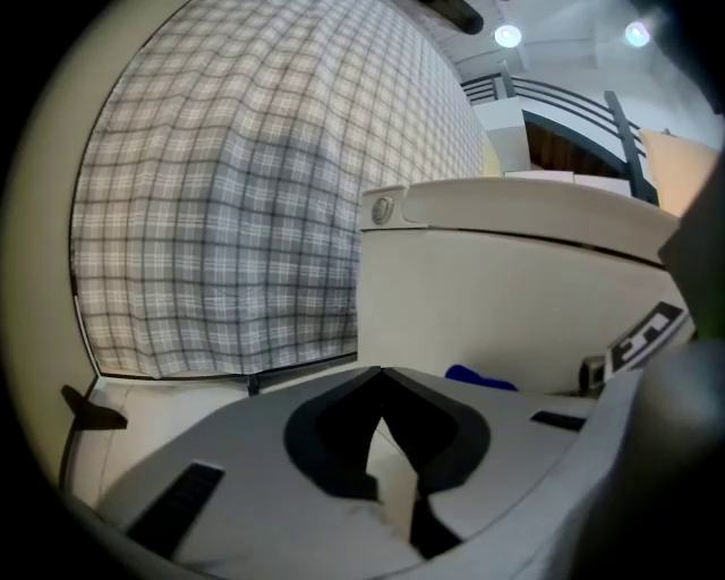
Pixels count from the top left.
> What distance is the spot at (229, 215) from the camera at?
The spot at (229, 215) sits 26.5cm from the camera.
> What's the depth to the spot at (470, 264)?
The distance from the camera to the spot at (470, 264) is 17.2cm.
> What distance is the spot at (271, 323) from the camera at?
The distance between the lens and the spot at (271, 323) is 37.1cm.
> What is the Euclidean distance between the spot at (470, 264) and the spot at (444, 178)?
The distance of the spot at (470, 264) from the spot at (444, 178) is about 81.5cm.
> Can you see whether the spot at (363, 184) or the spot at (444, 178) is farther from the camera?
Between the spot at (363, 184) and the spot at (444, 178), the one lying at greater depth is the spot at (444, 178).
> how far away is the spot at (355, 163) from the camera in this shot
From where the picture was taken, the spot at (355, 163) is about 41.2cm away.
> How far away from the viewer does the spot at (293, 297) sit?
The distance between the lens and the spot at (293, 297) is 39.8cm.
